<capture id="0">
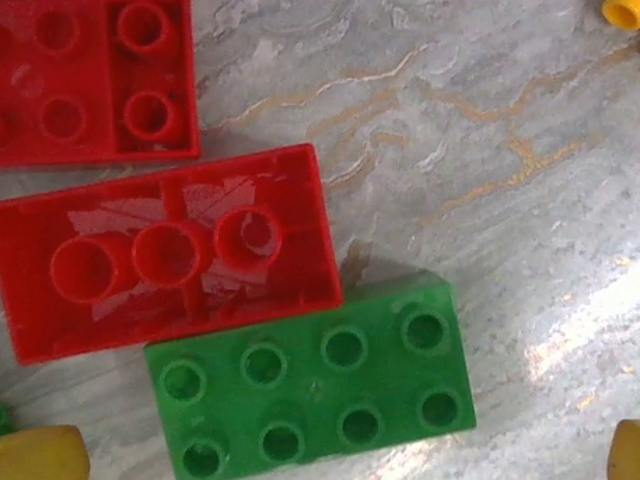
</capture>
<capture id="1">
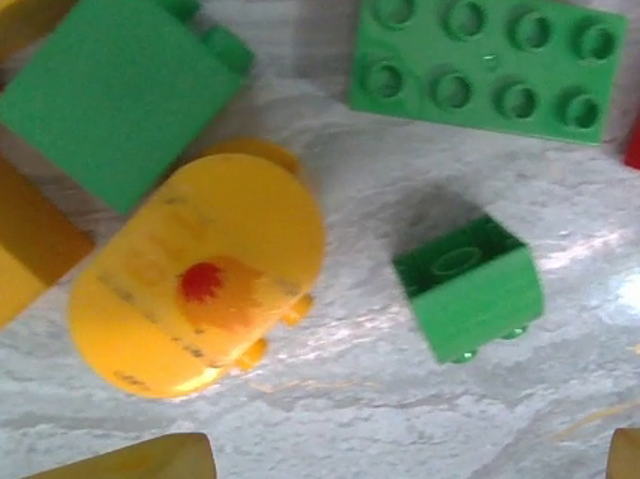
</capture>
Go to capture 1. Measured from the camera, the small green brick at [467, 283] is 5 inches away.
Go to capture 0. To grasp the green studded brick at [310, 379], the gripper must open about 1 inch.
